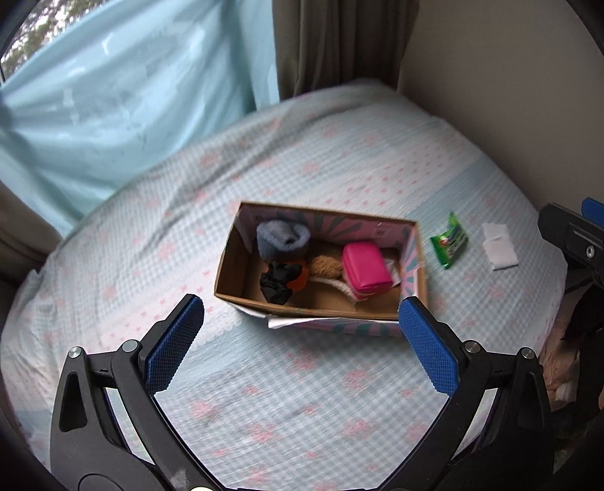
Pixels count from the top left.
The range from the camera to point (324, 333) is 38.6cm.
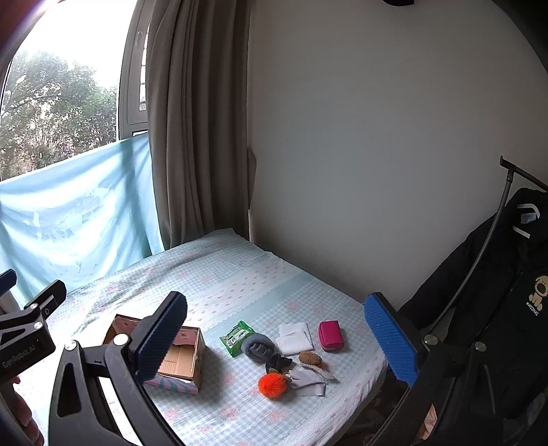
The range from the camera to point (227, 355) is 58.0cm.
